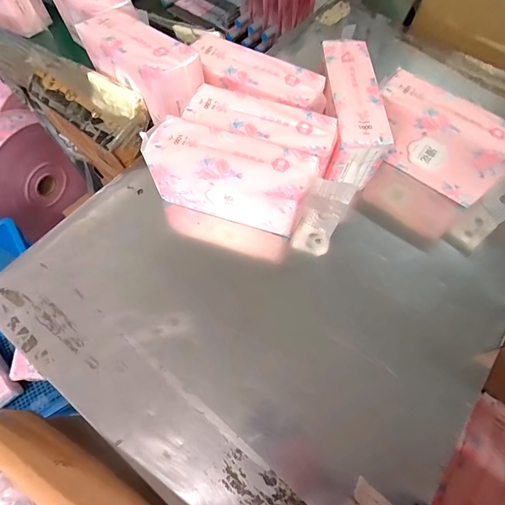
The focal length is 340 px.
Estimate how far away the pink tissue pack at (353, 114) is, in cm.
63.3
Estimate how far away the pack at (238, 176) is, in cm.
56.1
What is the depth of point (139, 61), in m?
0.558
